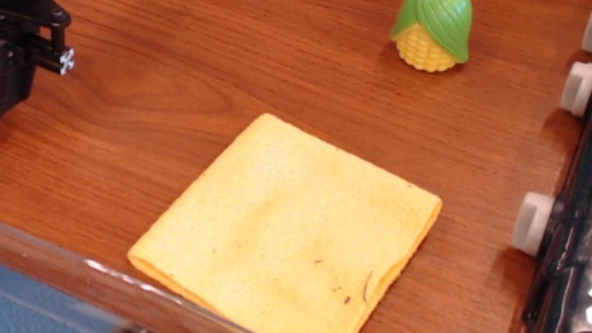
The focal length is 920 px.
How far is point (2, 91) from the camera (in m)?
0.439
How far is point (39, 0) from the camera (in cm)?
42.6
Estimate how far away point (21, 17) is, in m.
0.415
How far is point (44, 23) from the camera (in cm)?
41.2
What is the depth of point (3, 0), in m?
0.423
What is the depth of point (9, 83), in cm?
43.7
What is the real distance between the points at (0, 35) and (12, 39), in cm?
0.6
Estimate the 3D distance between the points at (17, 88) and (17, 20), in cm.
4.3
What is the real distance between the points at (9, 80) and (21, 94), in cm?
3.0
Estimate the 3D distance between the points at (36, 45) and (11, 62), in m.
0.015
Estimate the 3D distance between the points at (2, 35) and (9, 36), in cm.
0.4
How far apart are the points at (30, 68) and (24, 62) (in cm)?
1.5
